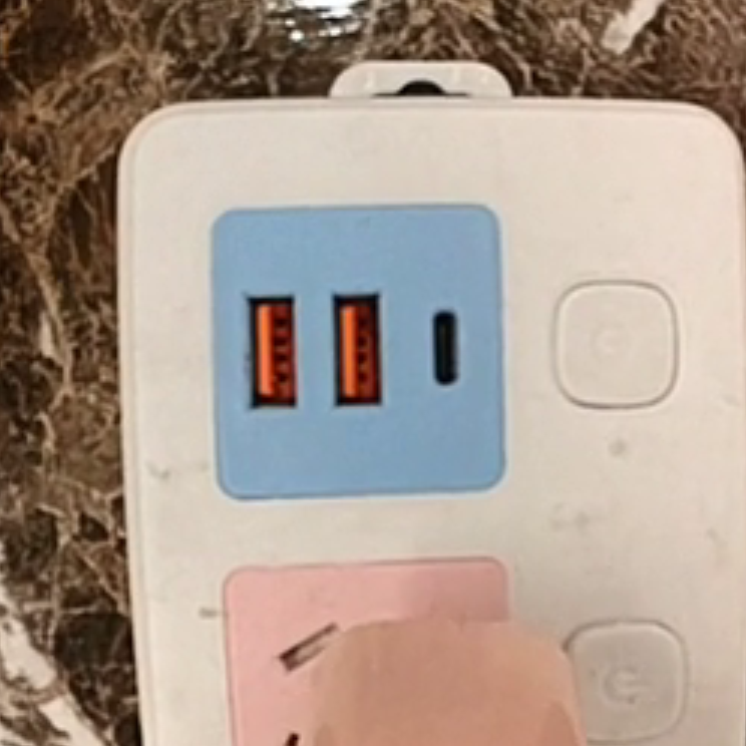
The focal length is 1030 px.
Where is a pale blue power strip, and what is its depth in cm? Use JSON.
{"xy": [428, 434], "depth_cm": 12.1}
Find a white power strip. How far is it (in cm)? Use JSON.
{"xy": [437, 359], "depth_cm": 12.1}
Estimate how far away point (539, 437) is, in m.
0.122
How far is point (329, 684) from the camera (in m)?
0.097
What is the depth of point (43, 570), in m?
0.146
